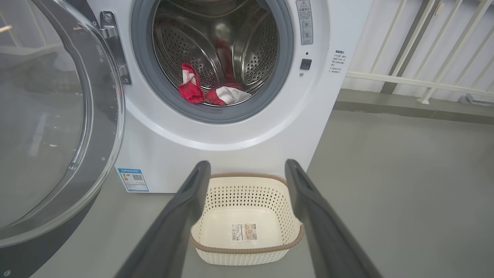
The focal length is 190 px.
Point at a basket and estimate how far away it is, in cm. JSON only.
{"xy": [247, 230], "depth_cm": 56.9}
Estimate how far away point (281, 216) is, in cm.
57.6
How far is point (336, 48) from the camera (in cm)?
37.8
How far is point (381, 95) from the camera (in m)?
1.463
